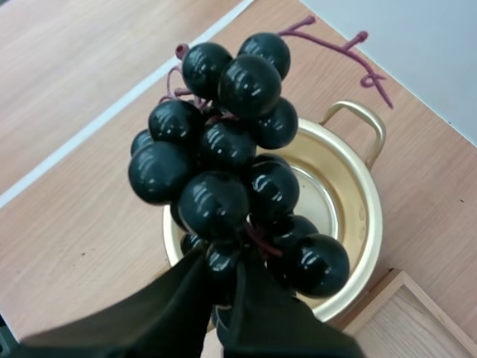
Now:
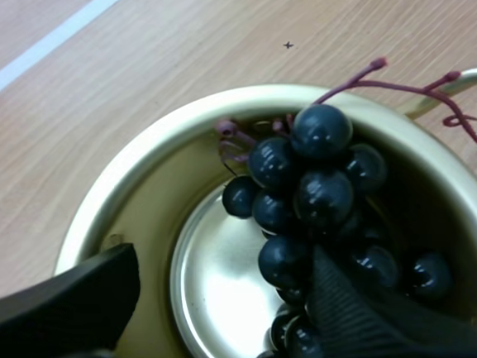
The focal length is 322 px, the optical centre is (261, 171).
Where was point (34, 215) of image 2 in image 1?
[118, 207]
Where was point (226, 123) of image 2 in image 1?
moved
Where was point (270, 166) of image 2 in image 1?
moved
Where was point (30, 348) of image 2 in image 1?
on the gripper
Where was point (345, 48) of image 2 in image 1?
[294, 96]
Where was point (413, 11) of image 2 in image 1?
[329, 74]
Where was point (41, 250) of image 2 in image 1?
[125, 227]
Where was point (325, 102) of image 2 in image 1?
moved
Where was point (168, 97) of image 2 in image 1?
hidden
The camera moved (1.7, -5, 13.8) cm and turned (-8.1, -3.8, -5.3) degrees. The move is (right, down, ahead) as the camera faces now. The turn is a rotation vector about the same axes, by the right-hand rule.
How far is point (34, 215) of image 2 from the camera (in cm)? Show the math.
Same point in image 1: (118, 207)
Lens distortion: small
Corrected for the turn = (118, 207) rotated by (8.1, 3.8, 5.3) degrees = (143, 149)
Disparity in x = 143 - 34 = 109 px
Pixels from centre = 143 - 261 = -118 px
Depth = (focal length * move right - pixels from centre * move ahead) / disparity = (322 * 1.7 - (-118) * 13.8) / 109 = (547.4 - (-1628.4)) / 109 = 2175.8 / 109 = 20.0 cm
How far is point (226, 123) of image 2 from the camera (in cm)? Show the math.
Same point in image 1: it moved, so can't triangulate
Depth ~ 11.9 cm
